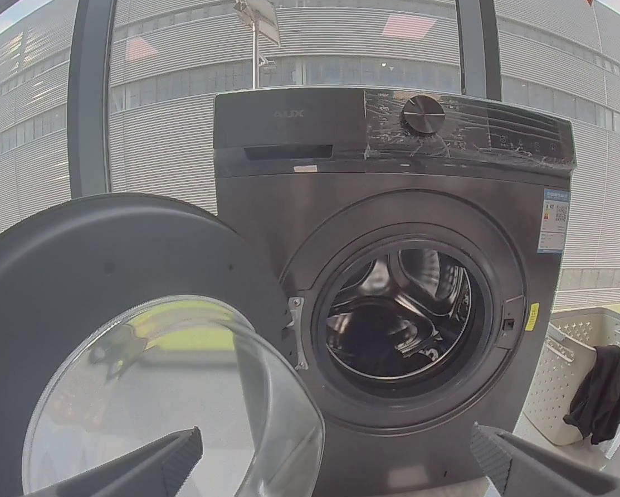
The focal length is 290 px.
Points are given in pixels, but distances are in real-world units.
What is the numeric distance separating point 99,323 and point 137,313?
3.3cm

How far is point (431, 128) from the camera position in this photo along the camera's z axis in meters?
0.373

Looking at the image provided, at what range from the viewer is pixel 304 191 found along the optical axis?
0.404 meters

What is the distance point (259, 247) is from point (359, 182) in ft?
0.556

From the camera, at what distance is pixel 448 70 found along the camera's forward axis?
3.048ft

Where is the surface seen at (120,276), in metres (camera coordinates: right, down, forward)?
(-0.135, 0.017, 0.185)

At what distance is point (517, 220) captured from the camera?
399 mm

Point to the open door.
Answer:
(108, 381)

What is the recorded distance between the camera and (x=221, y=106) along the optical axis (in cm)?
39.0

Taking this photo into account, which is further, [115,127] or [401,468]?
[115,127]

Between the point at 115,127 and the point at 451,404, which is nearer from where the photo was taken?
the point at 451,404

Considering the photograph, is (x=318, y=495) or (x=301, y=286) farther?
(x=318, y=495)

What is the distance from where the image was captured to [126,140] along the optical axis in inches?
40.88

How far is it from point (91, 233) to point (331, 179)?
0.984ft

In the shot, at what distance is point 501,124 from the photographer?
37.3 cm

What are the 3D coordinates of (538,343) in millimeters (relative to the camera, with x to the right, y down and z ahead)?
(440, 172, 438)

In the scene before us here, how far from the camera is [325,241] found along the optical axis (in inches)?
16.59

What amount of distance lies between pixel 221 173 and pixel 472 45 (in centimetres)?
104.3
